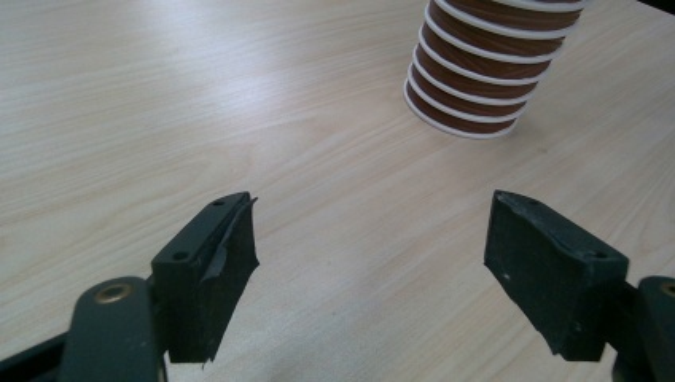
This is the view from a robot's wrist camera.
Seen from the camera, the spot at pixel 454,77 lies at a depth of 21.3cm.
The Euclidean distance from the spot at pixel 325,247 to the spot at pixel 454,77 measures 13.3cm.
From the viewpoint of this photo, the spot at pixel 325,247 is 17.1cm away.
The depth of the spot at pixel 559,327 is 7.2cm.
